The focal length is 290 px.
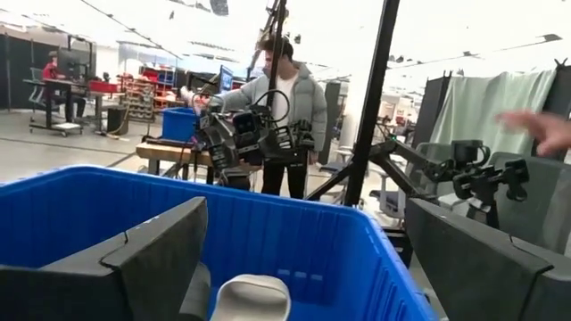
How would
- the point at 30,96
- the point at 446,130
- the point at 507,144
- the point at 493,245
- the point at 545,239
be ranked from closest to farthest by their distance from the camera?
the point at 493,245
the point at 545,239
the point at 507,144
the point at 446,130
the point at 30,96

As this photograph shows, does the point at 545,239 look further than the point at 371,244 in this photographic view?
Yes

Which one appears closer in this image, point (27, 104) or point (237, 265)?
point (237, 265)

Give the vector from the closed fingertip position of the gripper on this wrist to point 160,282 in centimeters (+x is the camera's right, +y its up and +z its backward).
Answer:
(-4.3, -1.1, 3.6)

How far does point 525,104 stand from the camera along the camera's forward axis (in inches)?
86.66

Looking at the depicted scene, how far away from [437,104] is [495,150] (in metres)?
0.869

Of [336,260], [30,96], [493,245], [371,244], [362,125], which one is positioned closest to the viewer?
[493,245]

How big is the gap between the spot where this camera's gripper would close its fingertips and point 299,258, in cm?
45.4

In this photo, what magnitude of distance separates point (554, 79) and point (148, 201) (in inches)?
106.45

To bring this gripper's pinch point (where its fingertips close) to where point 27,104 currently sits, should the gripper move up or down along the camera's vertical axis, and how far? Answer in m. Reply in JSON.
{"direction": "up", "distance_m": 0.957}

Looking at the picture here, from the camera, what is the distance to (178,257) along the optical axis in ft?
0.272

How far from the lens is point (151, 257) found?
6.9cm

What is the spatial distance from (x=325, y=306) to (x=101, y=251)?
527mm

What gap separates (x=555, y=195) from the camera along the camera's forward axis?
5.425 ft

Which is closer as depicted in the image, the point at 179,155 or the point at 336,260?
the point at 336,260

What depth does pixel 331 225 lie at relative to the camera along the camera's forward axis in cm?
51.8

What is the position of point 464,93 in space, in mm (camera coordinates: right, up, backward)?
(1704, 675, -2757)

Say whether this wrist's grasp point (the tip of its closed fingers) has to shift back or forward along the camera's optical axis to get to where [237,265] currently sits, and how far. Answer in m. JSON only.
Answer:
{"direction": "forward", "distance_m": 0.441}

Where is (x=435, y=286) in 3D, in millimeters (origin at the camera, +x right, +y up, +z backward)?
(46, -38, -89)

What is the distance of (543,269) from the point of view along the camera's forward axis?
5.8 centimetres

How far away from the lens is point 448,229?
0.271 feet

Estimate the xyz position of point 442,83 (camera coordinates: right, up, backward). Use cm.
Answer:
(163.6, 84.1, -301.6)

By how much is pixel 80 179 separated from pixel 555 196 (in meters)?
2.242

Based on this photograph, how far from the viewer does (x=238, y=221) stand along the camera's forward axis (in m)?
0.543

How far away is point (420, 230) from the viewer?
96mm

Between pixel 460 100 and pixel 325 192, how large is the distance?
2.574 meters

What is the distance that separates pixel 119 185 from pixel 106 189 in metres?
0.029
